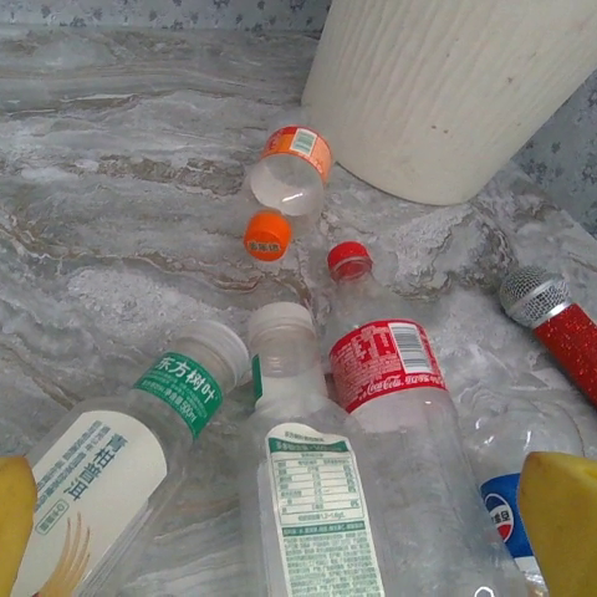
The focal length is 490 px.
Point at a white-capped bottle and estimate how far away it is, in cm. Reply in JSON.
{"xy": [315, 534], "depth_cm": 20.6}
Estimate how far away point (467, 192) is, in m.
0.484
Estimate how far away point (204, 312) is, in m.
0.324
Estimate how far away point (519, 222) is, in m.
0.514
